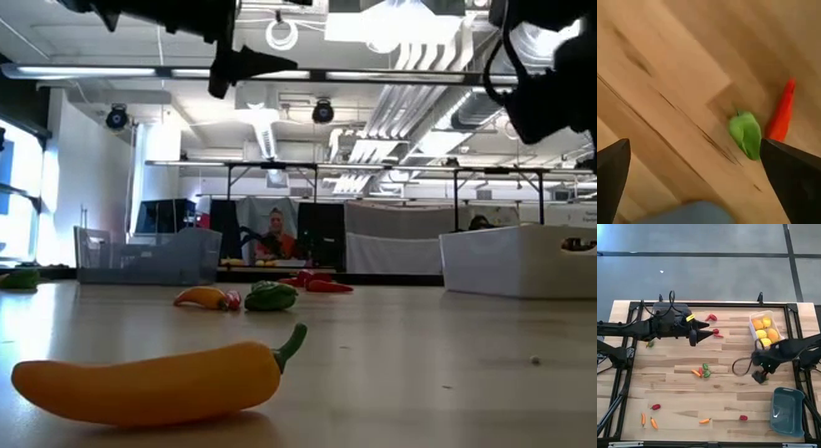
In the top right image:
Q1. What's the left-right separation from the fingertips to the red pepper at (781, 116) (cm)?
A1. From here, 7.1 cm to the right.

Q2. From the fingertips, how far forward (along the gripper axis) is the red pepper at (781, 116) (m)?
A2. Around 0.054 m forward.

